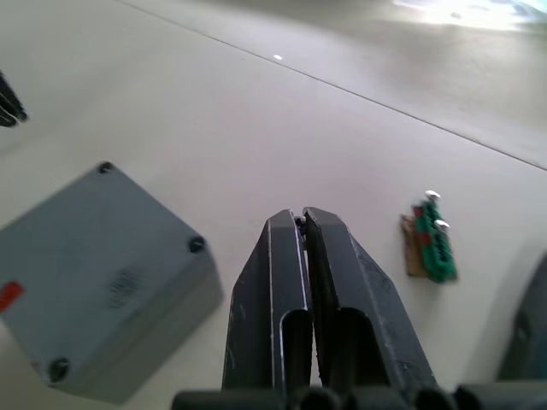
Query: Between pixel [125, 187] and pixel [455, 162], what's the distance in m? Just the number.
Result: 0.212
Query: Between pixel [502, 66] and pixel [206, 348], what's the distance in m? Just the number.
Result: 0.339
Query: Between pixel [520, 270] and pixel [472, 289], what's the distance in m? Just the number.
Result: 0.031
